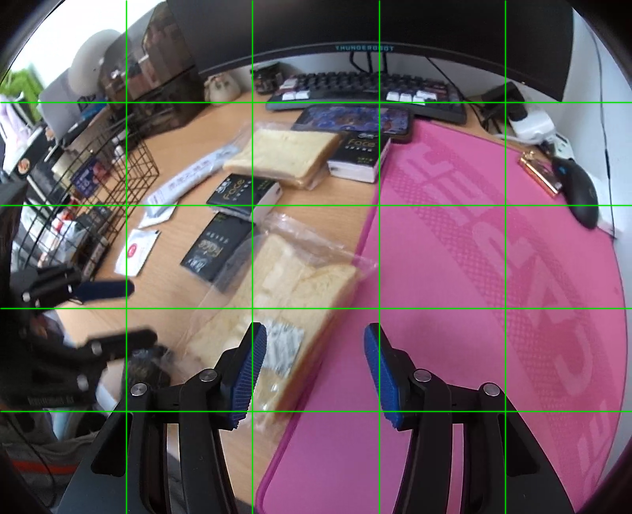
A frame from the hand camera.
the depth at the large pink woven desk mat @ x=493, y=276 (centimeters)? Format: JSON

{"estimate_cm": 15.0}

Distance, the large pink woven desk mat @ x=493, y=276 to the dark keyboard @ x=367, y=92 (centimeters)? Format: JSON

{"estimate_cm": 30.0}

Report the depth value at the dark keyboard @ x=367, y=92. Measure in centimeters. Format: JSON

{"estimate_cm": 28.5}

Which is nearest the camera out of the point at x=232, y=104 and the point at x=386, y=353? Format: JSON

{"estimate": "point at x=386, y=353"}

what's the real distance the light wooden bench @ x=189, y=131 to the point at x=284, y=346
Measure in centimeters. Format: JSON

{"estimate_cm": 46.8}

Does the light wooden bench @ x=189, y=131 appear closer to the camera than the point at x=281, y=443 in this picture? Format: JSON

{"estimate": false}

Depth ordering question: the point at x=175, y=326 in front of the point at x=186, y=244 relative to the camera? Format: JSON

{"estimate": true}

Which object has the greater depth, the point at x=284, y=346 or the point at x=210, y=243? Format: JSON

{"estimate": "point at x=210, y=243"}

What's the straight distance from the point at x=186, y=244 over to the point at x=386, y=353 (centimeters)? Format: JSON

{"estimate_cm": 21.7}

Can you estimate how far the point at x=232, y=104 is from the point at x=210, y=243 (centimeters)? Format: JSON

{"estimate_cm": 39.8}

